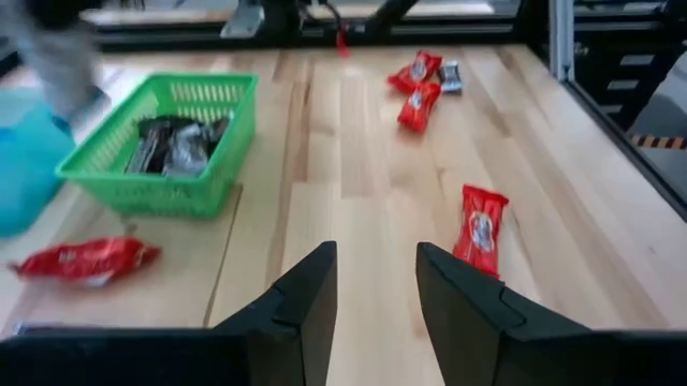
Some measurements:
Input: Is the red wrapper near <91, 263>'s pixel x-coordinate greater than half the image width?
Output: No.
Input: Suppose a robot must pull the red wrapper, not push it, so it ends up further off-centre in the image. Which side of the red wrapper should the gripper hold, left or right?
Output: Left.
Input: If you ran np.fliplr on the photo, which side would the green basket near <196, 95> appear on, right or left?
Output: Right.
